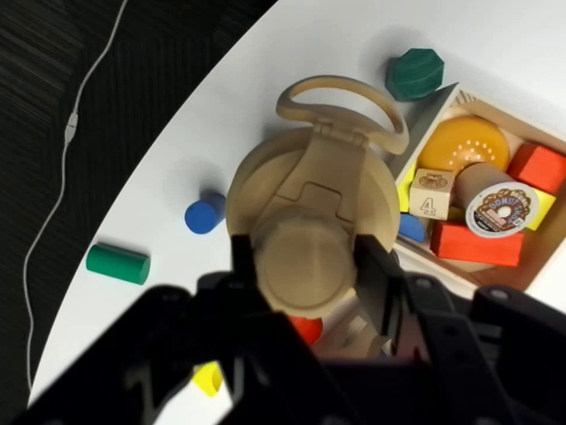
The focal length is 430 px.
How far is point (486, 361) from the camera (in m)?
0.088
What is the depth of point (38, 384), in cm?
51.8
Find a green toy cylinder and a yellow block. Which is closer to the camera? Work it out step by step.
Green toy cylinder: pixel (113, 261), depth ≈ 44.3 cm
Yellow block: pixel (548, 199), depth ≈ 35.5 cm
Comparison: 35.5 < 44.3
Closer to the camera: yellow block
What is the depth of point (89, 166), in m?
1.293
